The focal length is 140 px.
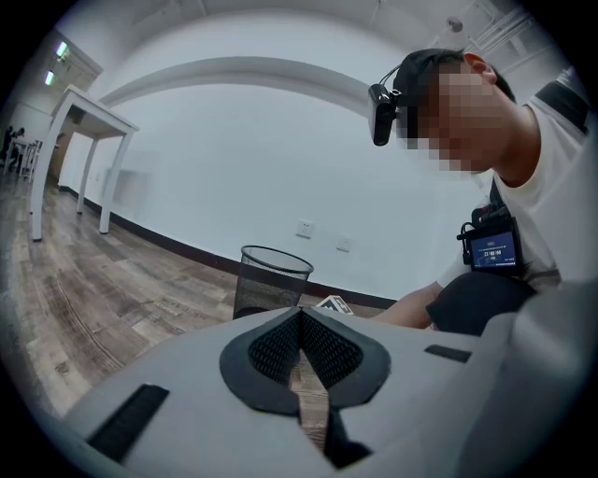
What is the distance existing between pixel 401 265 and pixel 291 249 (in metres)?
0.824

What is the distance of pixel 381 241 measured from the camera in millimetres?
879

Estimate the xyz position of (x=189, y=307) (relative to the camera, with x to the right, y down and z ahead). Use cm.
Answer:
(-41.7, 26.1, 41.8)

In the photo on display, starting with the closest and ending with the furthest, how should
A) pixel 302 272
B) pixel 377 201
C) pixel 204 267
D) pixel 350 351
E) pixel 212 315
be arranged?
pixel 350 351
pixel 302 272
pixel 212 315
pixel 204 267
pixel 377 201

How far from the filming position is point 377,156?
830 millimetres

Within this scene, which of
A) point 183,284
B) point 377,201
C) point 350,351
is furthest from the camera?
point 377,201

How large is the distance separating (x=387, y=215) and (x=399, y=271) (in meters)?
0.433

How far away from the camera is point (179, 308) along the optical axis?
39.1 cm

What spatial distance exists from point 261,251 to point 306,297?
0.462 metres

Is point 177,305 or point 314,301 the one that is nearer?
point 177,305

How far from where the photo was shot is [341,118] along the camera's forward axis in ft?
2.585

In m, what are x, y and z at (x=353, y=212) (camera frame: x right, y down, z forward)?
(0.335, -0.165, 0.845)

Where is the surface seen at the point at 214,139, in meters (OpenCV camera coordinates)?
(-0.566, -0.656, 0.733)

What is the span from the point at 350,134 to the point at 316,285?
103.2 centimetres

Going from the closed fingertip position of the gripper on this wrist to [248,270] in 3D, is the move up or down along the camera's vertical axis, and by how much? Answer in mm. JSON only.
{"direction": "down", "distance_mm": 33}

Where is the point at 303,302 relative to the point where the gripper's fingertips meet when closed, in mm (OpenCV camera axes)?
(9, 305, 631)

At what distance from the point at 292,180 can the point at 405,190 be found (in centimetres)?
82.5

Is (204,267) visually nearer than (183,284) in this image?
No

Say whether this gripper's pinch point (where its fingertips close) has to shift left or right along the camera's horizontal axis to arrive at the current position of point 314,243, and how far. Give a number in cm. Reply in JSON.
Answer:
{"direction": "right", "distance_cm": 7.7}

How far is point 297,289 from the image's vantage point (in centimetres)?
38.2

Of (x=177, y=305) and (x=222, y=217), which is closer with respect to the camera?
(x=177, y=305)

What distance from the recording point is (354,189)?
2.737ft

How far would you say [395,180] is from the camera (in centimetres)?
85.5

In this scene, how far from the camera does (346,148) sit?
808 millimetres

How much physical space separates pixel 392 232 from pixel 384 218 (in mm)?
122

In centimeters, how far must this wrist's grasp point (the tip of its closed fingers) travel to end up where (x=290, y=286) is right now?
26.9

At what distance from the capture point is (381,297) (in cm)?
90.7
